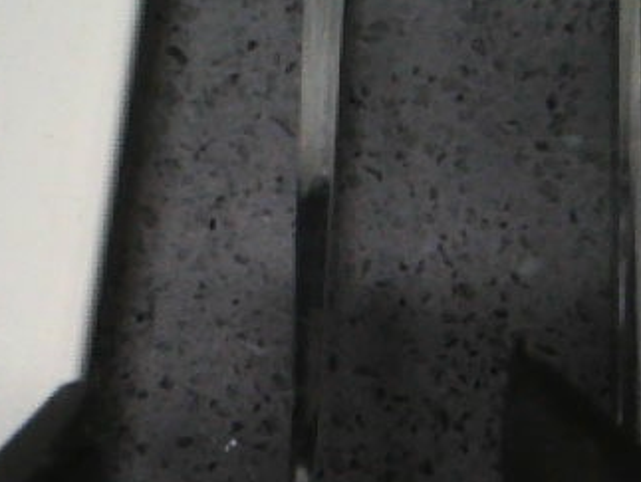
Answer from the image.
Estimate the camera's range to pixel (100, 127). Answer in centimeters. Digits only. 17.4
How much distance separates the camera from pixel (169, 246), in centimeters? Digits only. 18.1
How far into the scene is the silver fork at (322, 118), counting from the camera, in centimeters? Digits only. 18.0
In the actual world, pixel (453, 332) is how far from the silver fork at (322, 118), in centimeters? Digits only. 4.6
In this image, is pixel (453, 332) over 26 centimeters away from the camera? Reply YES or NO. NO
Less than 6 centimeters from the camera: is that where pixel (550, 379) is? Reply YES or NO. NO
